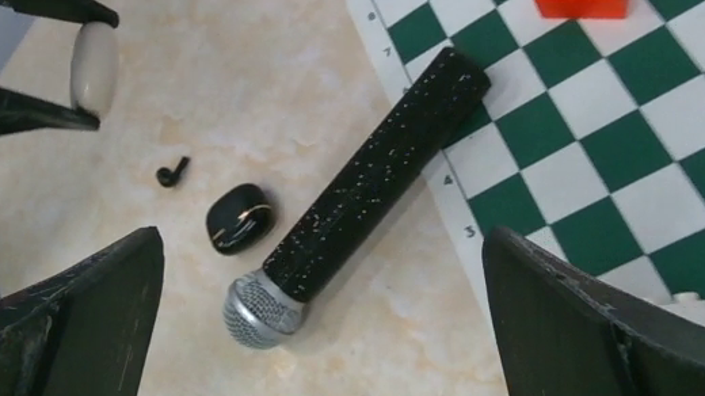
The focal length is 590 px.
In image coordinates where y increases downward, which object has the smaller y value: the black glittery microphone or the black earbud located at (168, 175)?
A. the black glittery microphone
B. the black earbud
B. the black earbud
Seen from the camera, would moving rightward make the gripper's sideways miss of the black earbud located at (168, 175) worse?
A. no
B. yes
B. yes
